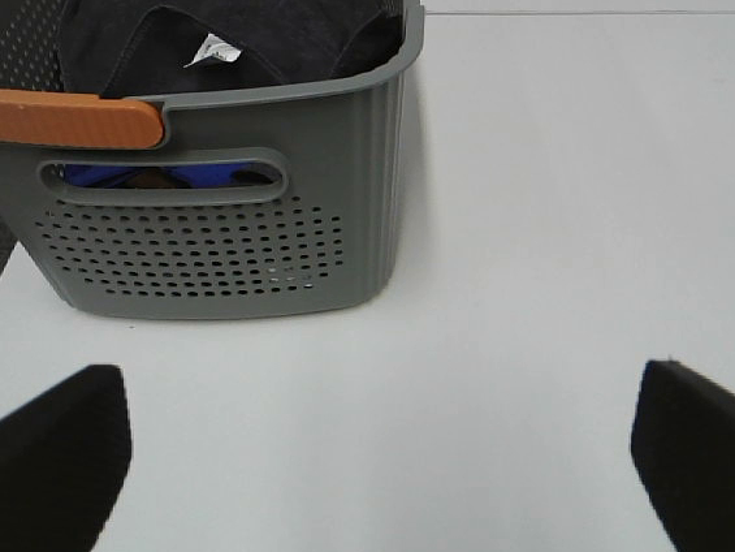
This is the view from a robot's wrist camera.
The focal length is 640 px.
Prompt: How far off is the orange handle at 66,121 from the towel at 229,16 (centimetres)? Number only.
Response: 24.5

Prompt: Farther one, pixel 479,50 or the orange handle at 66,121?
Response: pixel 479,50

Prompt: checking depth order, pixel 344,90 or the towel at 229,16 nearer the camera?
Response: pixel 344,90

Prompt: pixel 65,392 vs pixel 14,301, which is further away
Response: pixel 14,301

Prompt: Looking at this photo, what's the depth of pixel 247,374 (centimetres)? Number only.
Response: 40.2

Prompt: What depth would a depth sensor at the camera report for pixel 295,281 (centimetres)? Number only.
Response: 39.2

Prompt: Camera distance of pixel 362,497 (centimetres)? Number only.
Response: 35.5

Prompt: dist pixel 65,392 to pixel 479,50 (centimetres)? Number only.
Response: 59.2

